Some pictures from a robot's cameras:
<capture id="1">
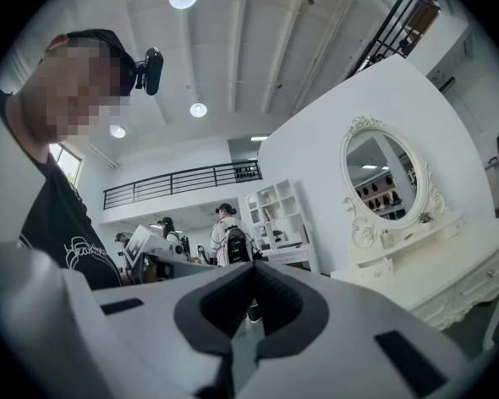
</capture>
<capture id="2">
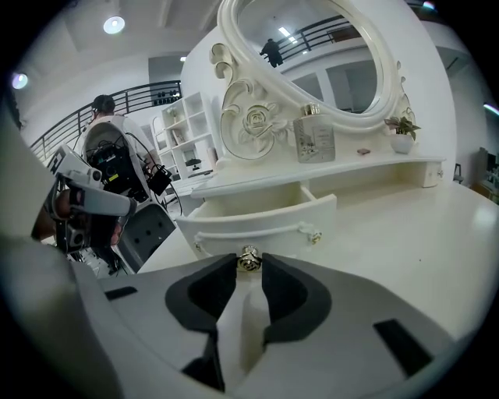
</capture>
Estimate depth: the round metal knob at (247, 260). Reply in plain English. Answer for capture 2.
About 10 cm from the camera.

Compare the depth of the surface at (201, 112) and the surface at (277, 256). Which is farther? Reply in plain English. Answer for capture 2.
The surface at (201, 112) sits farther back.

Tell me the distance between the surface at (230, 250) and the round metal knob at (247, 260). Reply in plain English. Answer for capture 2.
My estimate is 2 cm.

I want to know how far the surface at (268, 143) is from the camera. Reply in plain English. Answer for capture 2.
About 24 cm.

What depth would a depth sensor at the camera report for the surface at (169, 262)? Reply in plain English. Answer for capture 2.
Depth: 16 cm.

